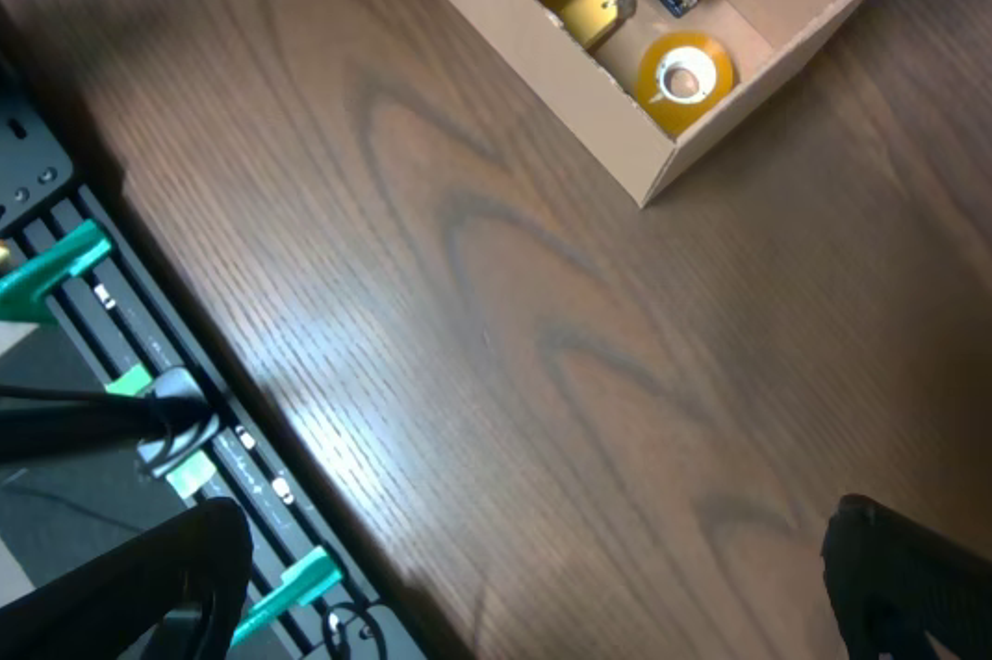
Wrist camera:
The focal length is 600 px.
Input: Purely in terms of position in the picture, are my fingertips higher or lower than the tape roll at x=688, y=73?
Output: In the picture, the fingertips appear lower than the tape roll at x=688, y=73.
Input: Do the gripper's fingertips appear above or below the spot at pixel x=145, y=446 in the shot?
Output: In the shot, the gripper's fingertips are below the spot at pixel x=145, y=446.
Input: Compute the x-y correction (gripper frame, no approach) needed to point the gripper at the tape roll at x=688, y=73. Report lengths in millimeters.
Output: It's 94 millimeters right and 58 millimeters up in the gripper's frame.
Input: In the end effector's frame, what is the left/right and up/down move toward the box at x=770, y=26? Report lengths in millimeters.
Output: The in-plane displacement from the gripper axis to the box at x=770, y=26 amounts to 147 millimeters right and 85 millimeters up.
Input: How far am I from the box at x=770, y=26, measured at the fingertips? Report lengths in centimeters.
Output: roughly 38.2 centimeters
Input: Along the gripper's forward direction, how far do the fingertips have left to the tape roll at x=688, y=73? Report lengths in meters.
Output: Roughly 0.319 meters.
